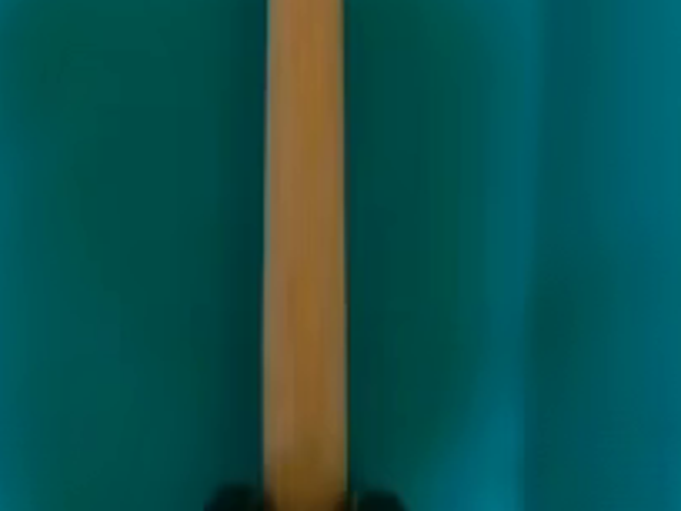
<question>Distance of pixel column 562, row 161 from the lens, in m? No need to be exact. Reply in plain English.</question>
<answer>From the lens, pixel column 562, row 161 is about 0.09 meters away.</answer>
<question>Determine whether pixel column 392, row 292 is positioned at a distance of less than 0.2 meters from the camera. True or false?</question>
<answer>true</answer>
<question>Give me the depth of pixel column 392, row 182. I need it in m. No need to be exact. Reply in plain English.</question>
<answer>In this image, the depth of pixel column 392, row 182 is roughly 0.09 meters.</answer>
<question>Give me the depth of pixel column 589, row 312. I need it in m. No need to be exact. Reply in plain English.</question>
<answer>The camera is separated from pixel column 589, row 312 by 0.09 meters.</answer>
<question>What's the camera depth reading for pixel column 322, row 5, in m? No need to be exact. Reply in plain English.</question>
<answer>The distance between the lens and pixel column 322, row 5 is 0.09 meters.</answer>
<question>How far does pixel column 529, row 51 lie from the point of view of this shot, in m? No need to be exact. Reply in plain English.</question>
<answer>The depth of pixel column 529, row 51 is 0.09 meters.</answer>
